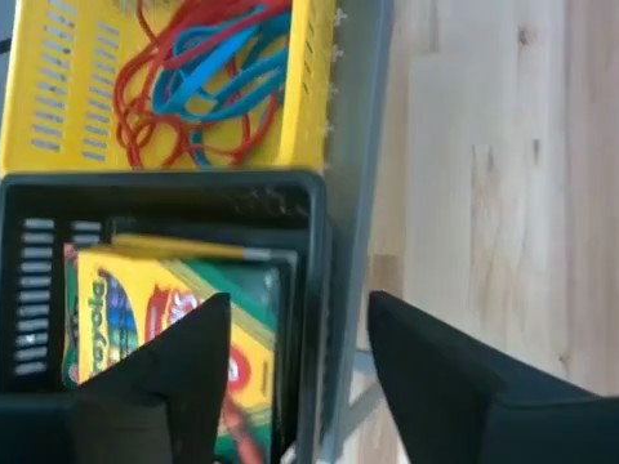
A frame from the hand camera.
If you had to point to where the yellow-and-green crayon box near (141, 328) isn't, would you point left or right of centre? Right.
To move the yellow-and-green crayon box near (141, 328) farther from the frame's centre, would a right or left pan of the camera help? Right.
